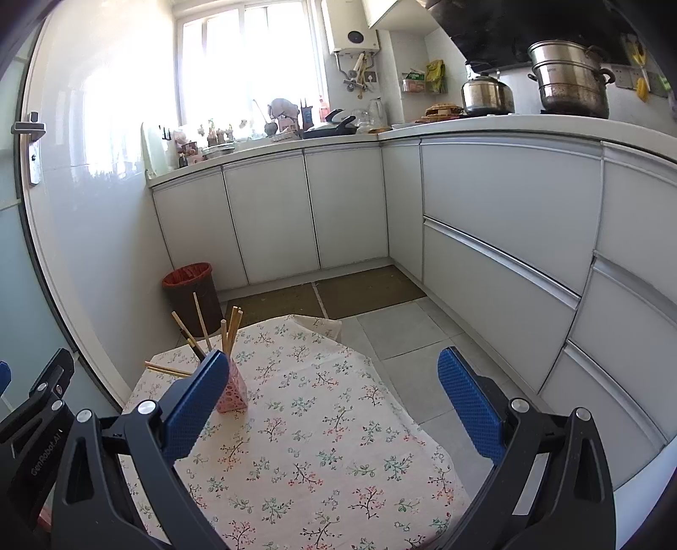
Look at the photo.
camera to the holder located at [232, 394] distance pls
Looks like 44.0 cm.

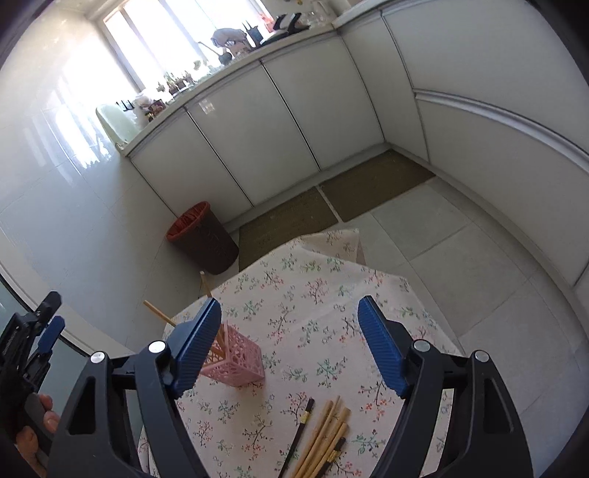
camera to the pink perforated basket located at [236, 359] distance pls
Looks like 29.6 cm.

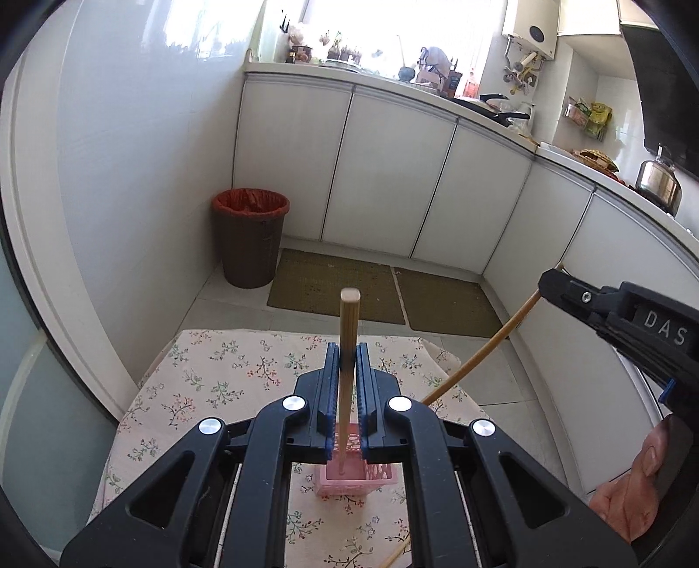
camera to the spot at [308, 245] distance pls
Looks like 114.5 cm.

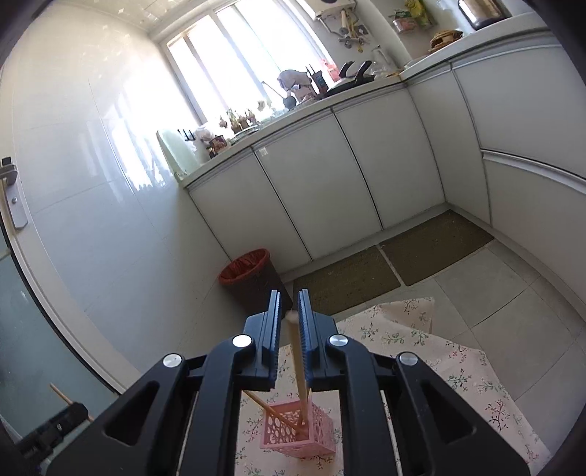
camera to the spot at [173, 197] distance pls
Looks like 92.9 cm.

